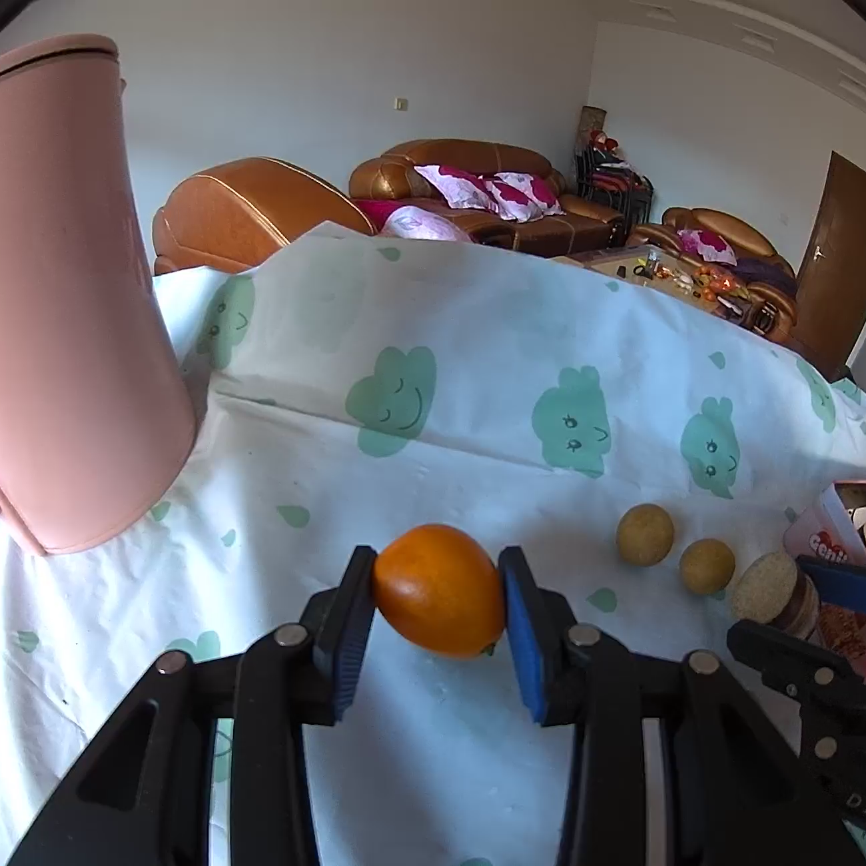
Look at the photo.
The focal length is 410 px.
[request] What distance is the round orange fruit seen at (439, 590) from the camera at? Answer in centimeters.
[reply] 9.7 centimetres
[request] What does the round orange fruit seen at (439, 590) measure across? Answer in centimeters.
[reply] 3.1 centimetres
